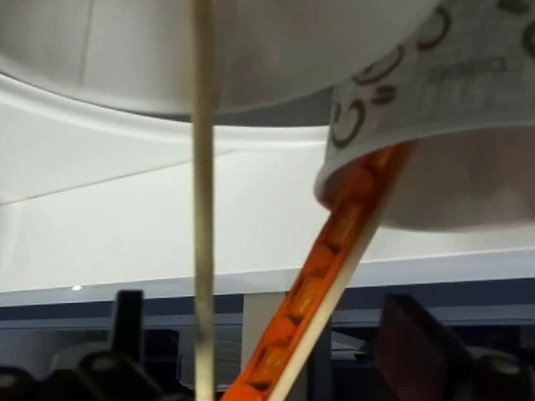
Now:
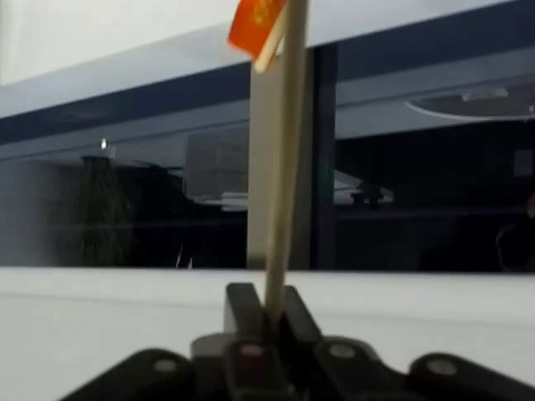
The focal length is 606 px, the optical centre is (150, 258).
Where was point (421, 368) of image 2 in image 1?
on the gripper
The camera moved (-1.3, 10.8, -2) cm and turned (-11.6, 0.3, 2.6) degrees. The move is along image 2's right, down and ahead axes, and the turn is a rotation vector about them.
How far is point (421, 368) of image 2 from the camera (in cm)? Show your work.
Same point in image 1: it moves with the camera, so can't triangulate
Estimated depth: about 12.1 cm
